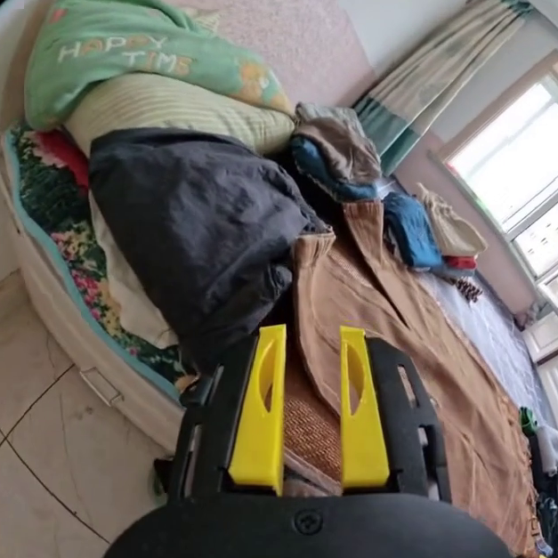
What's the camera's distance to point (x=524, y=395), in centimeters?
131.7

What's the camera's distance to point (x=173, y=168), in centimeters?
34.3

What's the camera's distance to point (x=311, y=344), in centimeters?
40.1

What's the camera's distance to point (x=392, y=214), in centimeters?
105.0

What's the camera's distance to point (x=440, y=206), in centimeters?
137.0

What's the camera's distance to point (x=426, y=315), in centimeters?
83.3

